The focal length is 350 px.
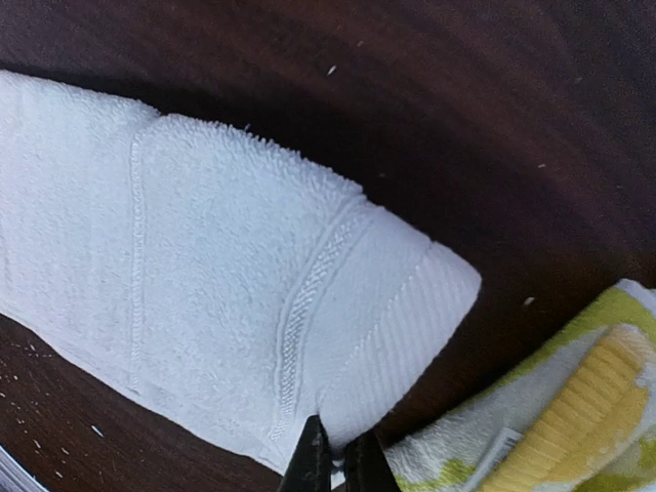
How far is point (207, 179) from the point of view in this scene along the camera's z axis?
94 millimetres

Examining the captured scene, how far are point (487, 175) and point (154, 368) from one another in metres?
0.14

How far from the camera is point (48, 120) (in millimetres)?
100

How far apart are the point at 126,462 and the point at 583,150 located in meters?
0.28

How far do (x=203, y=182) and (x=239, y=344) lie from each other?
0.162 feet

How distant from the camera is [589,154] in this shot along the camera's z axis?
100mm

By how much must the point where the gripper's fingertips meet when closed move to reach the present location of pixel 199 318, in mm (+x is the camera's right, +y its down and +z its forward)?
(-44, -31, 12)

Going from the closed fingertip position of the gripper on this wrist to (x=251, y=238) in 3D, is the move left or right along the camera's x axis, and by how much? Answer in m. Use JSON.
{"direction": "left", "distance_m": 0.024}

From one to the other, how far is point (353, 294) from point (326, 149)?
49 mm

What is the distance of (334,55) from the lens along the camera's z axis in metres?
0.10

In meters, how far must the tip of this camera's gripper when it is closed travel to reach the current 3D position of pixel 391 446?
0.06

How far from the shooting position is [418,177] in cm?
10.8

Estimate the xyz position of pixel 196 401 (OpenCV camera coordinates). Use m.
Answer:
(-0.052, 0.060, 0.116)

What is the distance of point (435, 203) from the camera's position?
109mm

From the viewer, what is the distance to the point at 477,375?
4.84 inches

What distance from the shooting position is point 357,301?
0.08 m

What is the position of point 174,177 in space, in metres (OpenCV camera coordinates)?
(-0.047, -0.020, 0.096)

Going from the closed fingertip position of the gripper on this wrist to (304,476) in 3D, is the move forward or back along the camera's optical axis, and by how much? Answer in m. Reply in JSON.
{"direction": "back", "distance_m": 0.031}

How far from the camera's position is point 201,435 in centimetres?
12.7

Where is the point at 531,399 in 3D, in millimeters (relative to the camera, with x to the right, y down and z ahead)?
(67, 53, 97)

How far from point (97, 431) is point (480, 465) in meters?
0.20

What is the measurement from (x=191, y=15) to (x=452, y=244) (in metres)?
0.12
